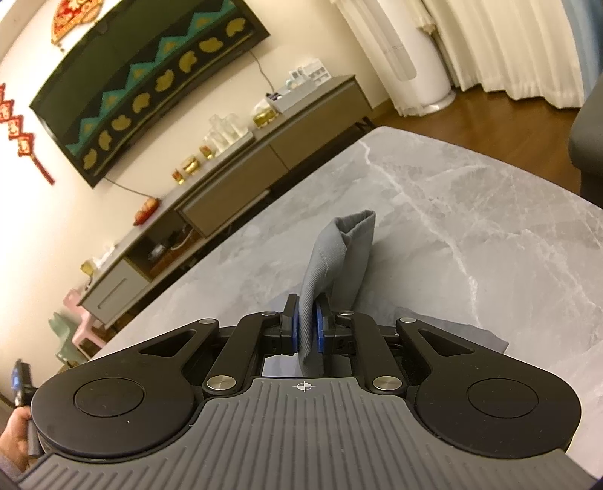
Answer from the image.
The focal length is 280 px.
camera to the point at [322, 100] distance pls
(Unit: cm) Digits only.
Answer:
129.1
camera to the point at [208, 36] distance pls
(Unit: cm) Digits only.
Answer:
115.8
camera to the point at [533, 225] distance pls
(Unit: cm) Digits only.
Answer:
22.4
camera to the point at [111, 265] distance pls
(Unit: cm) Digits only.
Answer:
142.3
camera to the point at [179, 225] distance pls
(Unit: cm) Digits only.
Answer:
163.3
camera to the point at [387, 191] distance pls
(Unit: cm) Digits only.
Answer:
41.4
